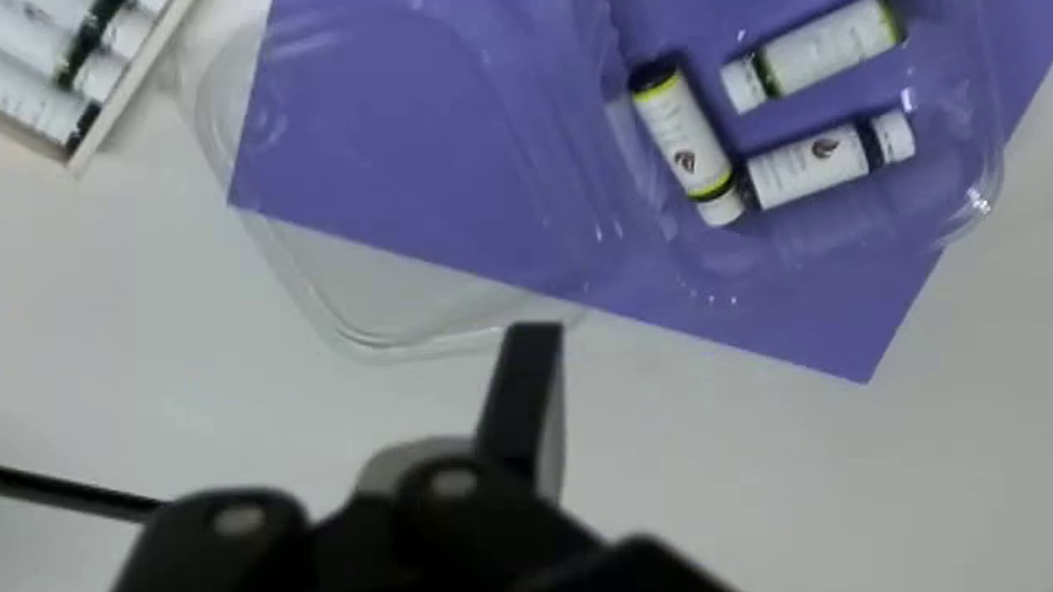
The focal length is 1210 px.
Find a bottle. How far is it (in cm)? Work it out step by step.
Location: (848, 33)
Edge pixels: (723, 91), (893, 16)
Apparent size = sqrt((893 - 723)^2 + (91 - 16)^2) = 186 px
Physical size: about 7.7 cm
Depth = focal length * physical size / apparent size = 1210 * 7.7 / 186 = 50.1 cm
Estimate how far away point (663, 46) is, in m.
0.523
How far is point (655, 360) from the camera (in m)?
0.613
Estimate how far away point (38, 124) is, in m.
0.486
